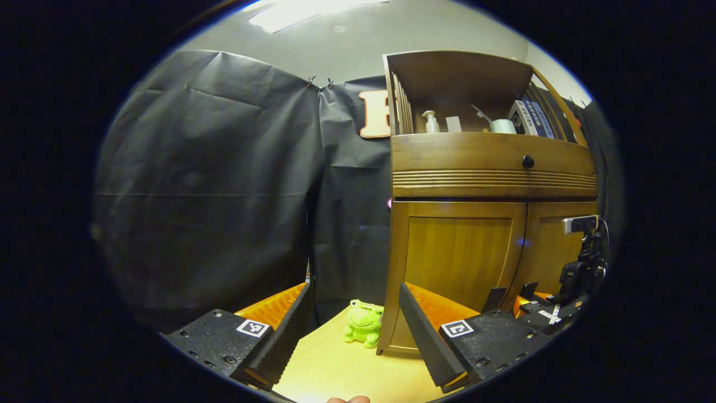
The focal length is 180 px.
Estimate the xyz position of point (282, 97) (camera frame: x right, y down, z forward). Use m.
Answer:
(-0.332, -0.522, 0.600)

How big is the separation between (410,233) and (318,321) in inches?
31.43

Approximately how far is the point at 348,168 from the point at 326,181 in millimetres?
114

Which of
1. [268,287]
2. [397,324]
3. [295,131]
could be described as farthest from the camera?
[295,131]

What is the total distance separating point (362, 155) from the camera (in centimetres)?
74.4

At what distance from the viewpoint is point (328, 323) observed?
0.59 m

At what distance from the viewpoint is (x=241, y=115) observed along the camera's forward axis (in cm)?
44.8

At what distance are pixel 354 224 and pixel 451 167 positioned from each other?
1.706 ft

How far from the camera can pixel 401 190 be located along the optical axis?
325mm

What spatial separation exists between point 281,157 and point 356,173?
31.4 cm

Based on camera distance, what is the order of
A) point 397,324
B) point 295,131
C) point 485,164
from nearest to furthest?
1. point 485,164
2. point 397,324
3. point 295,131

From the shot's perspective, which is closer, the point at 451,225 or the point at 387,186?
the point at 451,225

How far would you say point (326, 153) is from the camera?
0.75 m

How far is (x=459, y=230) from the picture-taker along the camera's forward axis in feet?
0.91

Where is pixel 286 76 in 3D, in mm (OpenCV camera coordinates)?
(-344, -680, 587)

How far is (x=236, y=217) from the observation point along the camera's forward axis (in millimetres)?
436

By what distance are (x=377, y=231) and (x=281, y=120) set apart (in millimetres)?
642

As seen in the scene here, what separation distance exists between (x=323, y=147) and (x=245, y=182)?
1.323 feet

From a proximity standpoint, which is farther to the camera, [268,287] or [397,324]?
[268,287]

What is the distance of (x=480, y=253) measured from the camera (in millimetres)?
261

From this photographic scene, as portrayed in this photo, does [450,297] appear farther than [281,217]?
No

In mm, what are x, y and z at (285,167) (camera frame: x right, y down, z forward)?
(-263, -147, 592)

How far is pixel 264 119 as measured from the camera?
1.735ft
